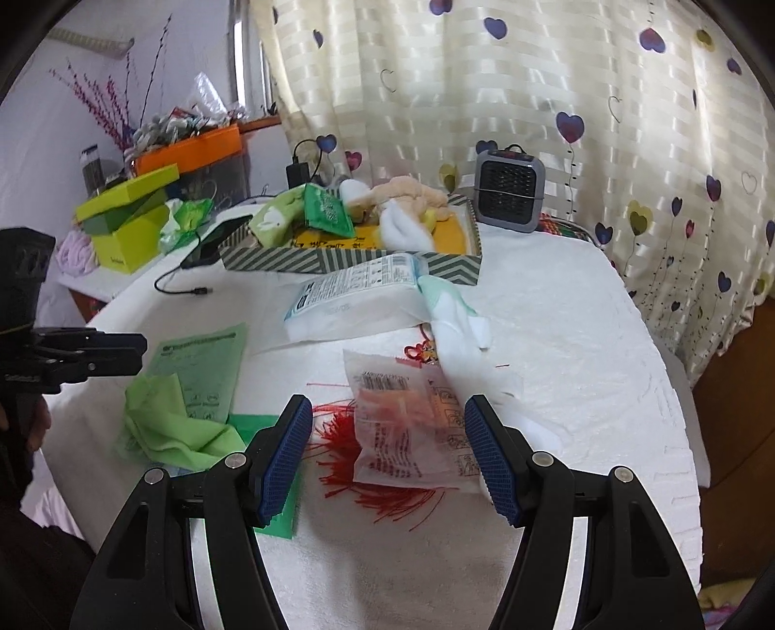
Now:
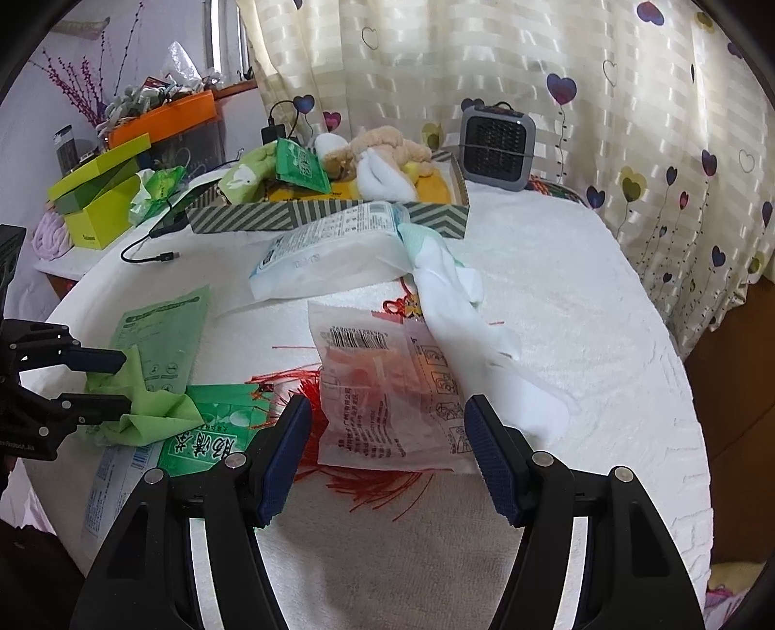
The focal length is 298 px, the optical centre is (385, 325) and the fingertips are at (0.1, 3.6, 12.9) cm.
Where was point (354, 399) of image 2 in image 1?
[383, 432]
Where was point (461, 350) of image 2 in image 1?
[469, 390]
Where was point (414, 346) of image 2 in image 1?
[430, 387]
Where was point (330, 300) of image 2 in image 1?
[359, 345]
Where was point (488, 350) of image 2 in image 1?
[492, 389]
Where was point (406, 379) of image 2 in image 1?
[423, 415]
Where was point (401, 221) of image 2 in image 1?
[421, 273]
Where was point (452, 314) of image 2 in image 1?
[463, 360]
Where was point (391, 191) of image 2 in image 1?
[411, 242]
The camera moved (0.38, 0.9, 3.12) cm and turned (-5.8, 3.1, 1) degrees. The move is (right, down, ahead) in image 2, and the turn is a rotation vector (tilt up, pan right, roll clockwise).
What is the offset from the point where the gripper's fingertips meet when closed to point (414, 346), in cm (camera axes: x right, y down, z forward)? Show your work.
Match in image 1: (430, 387)
Lens distortion: small
Without the rotation = (430, 387) rotated by (5.8, -3.1, -1) degrees = (414, 355)
Parallax in y = 355 - 346 = 9 px, too small to triangulate
Depth ≈ 15.4 cm
Right of the camera = (x - centre x) · depth / focal length = (414 - 385) · 15.4 / 298 = 1.5 cm
Down from the camera = (y - centre y) · depth / focal length = (346 - 325) · 15.4 / 298 = 1.1 cm
Offset = (right, down, depth) - fingertips = (1.5, 1.1, 15.4) - (0.1, 3.6, 12.9) = (1.4, -2.5, 2.5) cm
Between the fingers? no
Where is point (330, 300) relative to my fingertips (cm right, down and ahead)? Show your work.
Match in image 1: (359, 345)
Lens distortion: too large to triangulate
Depth ≈ 21.7 cm
Right of the camera = (x - centre x) · depth / focal length = (330 - 385) · 21.7 / 298 = -4.0 cm
Down from the camera = (y - centre y) · depth / focal length = (300 - 325) · 21.7 / 298 = -1.8 cm
Offset = (right, down, depth) - fingertips = (-4.0, -1.8, 21.7) - (0.1, 3.6, 12.9) = (-4.1, -5.4, 8.8) cm
Between the fingers? no
